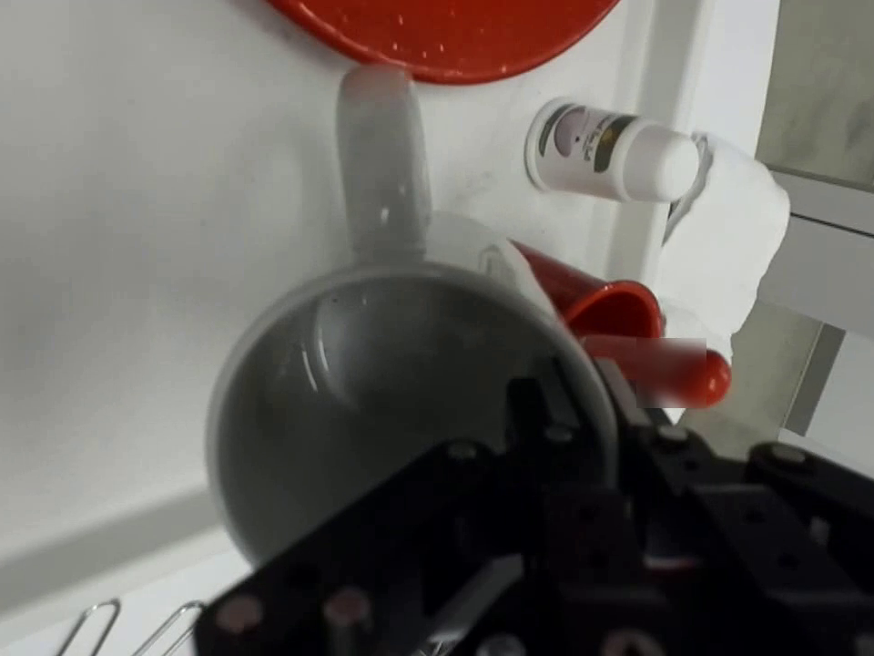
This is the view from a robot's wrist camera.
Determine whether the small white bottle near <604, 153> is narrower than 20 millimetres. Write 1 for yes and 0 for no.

0

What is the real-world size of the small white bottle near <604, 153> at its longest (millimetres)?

78 millimetres

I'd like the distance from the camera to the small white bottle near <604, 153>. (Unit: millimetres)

283 millimetres

